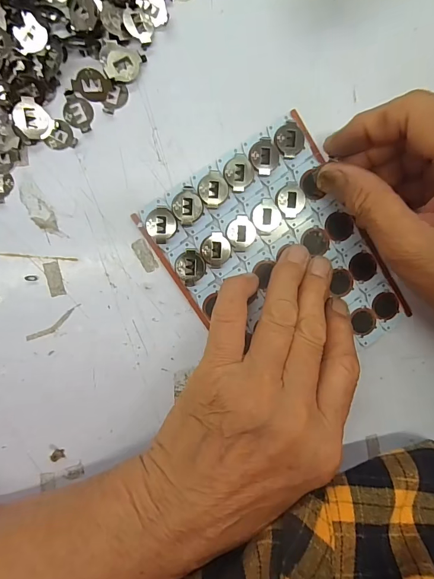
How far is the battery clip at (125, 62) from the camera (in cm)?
19.6
